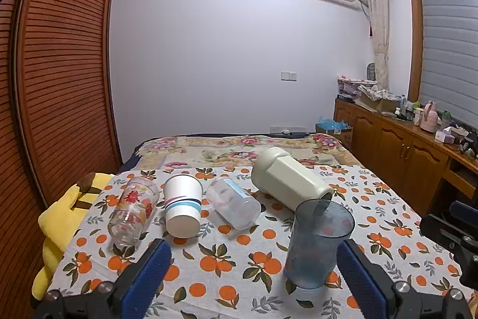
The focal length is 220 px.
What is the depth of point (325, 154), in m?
1.339
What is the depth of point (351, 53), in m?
2.047
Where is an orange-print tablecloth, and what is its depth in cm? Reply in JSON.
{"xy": [221, 299], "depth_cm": 22.7}
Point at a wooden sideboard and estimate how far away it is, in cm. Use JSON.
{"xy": [415, 155], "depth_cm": 125.6}
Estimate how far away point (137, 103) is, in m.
1.944
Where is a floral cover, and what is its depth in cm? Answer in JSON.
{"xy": [242, 148], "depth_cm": 136.0}
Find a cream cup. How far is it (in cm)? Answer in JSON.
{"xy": [288, 181], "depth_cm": 35.5}
